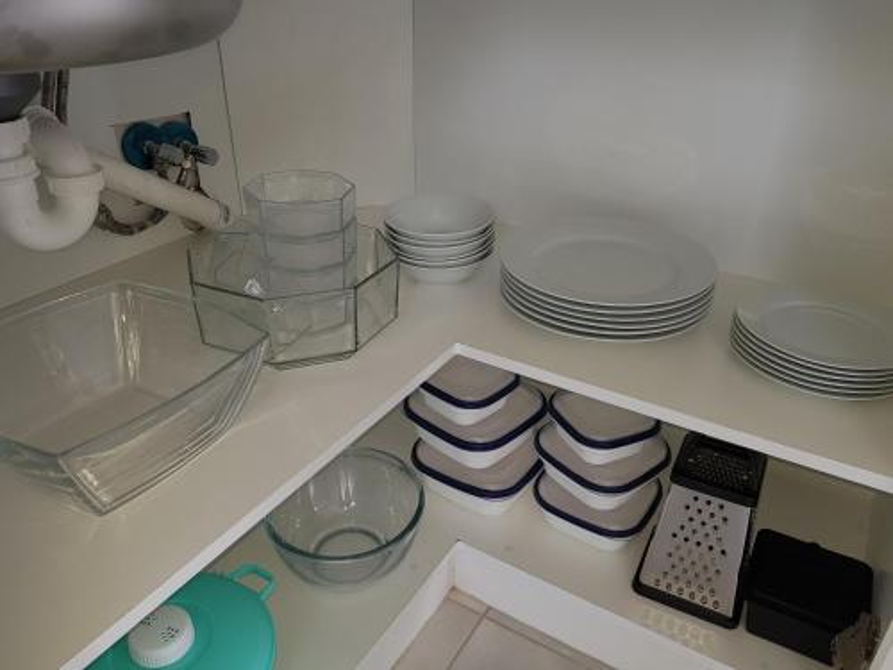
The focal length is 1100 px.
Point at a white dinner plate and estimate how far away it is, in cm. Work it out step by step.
Location: (609, 263)
Opposite edges: (502, 254), (715, 272)
Span in the image = √((715 - 502)² + (272 - 254)²) = 214 px
Physical span ≈ 25.0 cm
Depth = focal length · physical span / span in the image = 1100 · 25.0 / 214 = 128.5 cm
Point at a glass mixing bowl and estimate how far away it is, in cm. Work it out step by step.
Location: (349, 519)
Opposite edges: (284, 560), (417, 477)
Span in the image = √((417 - 284)² + (560 - 477)²) = 157 px
Physical span ≈ 21.0 cm
Depth = focal length · physical span / span in the image = 1100 · 21.0 / 157 = 147.1 cm
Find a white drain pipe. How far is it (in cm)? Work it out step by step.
Location: (161, 193)
Opposite edges: (90, 156), (231, 222)
Span in the image = √((231 - 90)² + (222 - 156)²) = 156 px
Physical span ≈ 16.9 cm
Depth = focal length · physical span / span in the image = 1100 · 16.9 / 156 = 119.2 cm
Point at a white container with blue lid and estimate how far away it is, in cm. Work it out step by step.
Location: (600, 476)
Opposite edges: (543, 463), (656, 477)
Span in the image = √((656 - 543)² + (477 - 463)²) = 114 px
Physical span ≈ 14.1 cm
Depth = focal length · physical span / span in the image = 1100 · 14.1 / 114 = 136.1 cm
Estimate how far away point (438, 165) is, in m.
1.57
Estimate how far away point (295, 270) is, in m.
1.26
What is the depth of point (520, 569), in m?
1.37
